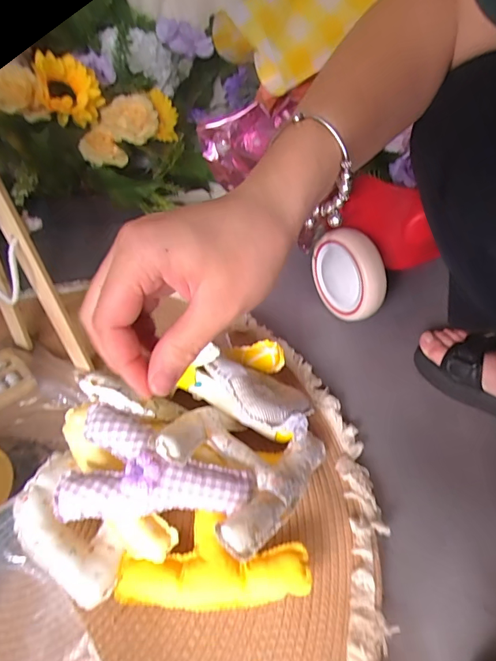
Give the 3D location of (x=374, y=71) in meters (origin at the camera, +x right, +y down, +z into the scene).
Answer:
(0.085, -0.174, 0.285)

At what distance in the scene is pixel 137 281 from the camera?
203 mm

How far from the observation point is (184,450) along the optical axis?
16.32 inches

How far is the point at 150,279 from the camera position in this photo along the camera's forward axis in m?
0.204

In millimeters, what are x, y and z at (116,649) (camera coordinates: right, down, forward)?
(-124, 302, 401)

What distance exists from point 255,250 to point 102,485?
0.314m

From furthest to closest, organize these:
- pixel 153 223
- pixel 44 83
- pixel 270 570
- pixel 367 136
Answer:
1. pixel 44 83
2. pixel 270 570
3. pixel 367 136
4. pixel 153 223

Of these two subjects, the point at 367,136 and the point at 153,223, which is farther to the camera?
the point at 367,136

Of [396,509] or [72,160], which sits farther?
[72,160]

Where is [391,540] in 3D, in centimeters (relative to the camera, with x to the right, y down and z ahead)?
(16.1, 23.6, 47.6)

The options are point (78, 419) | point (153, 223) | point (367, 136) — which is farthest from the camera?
point (78, 419)

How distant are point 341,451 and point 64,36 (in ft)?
2.390

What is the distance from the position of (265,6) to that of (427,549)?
0.653 metres

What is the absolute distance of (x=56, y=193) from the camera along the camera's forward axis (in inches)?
32.46

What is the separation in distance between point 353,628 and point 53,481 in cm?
33.2

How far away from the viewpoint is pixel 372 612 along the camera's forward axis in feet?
1.375

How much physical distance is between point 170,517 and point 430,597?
0.284 m

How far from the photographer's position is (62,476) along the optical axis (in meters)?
0.428

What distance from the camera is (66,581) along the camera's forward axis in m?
0.407

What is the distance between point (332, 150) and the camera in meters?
0.254

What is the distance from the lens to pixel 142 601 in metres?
0.418

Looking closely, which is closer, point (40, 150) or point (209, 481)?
point (209, 481)

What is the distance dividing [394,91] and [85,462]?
0.446m
